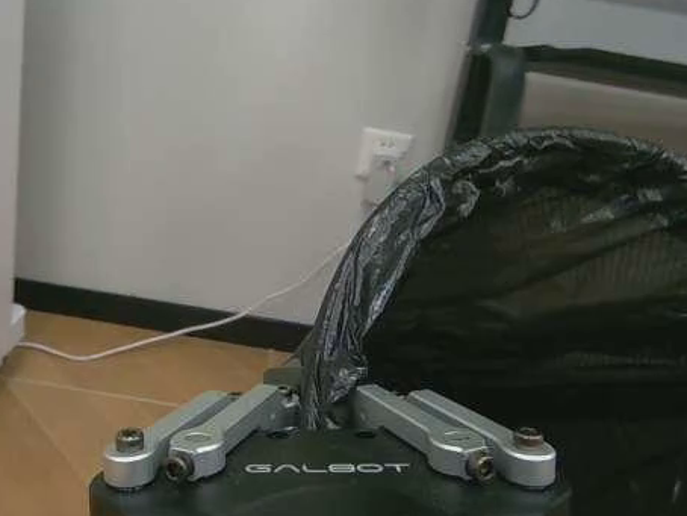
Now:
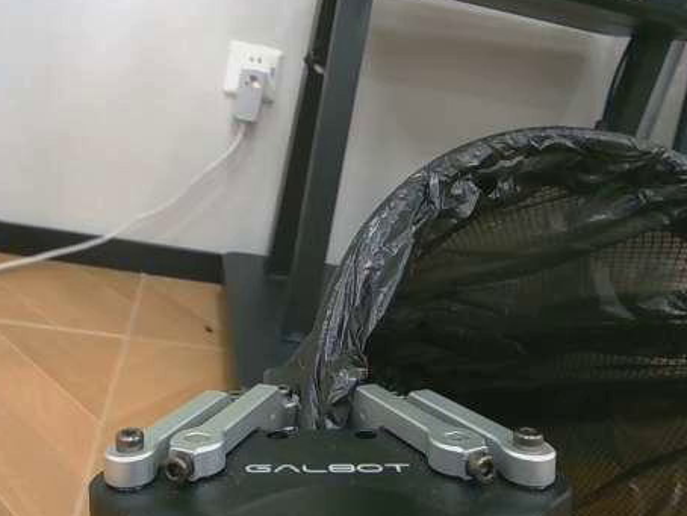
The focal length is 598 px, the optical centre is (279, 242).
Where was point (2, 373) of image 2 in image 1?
hidden
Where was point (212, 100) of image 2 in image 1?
[345, 184]
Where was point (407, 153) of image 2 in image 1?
hidden
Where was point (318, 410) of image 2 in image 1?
moved
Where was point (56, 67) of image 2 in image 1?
[199, 155]
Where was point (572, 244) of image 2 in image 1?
moved
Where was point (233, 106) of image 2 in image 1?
[366, 190]
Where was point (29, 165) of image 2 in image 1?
[169, 246]
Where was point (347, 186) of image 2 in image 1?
hidden
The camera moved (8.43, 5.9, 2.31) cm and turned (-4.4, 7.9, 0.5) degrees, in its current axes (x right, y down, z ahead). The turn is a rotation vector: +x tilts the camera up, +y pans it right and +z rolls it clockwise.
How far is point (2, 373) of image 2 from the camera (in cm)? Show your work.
Same point in image 1: hidden, so can't triangulate
Depth: about 74.6 cm
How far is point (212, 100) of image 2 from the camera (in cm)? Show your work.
Same point in image 1: (345, 184)
Lens distortion: small
Corrected for the turn = (345, 184) rotated by (4.4, -7.9, -0.5) degrees = (262, 137)
Disparity in x = 262 - 212 = 50 px
Pixels from centre = 262 - 279 = -17 px
Depth = (focal length * move right - pixels from centre * move ahead) / disparity = (598 * 8.43 - (-17) * 2.31) / 50 = (5041.14 - (-39.27)) / 50 = 5080.41 / 50 = 101.6 cm
